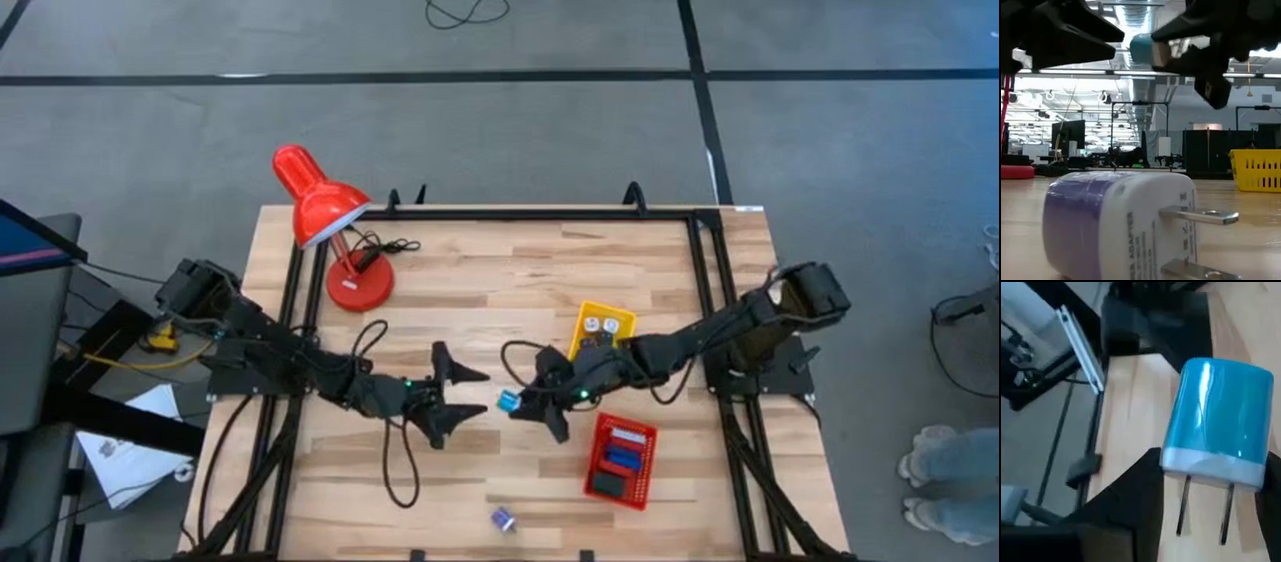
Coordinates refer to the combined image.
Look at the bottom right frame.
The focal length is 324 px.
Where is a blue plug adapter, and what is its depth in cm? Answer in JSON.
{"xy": [1221, 424], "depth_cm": 8.4}
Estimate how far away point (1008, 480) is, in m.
2.429
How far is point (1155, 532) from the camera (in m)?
0.085
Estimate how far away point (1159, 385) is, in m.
0.424
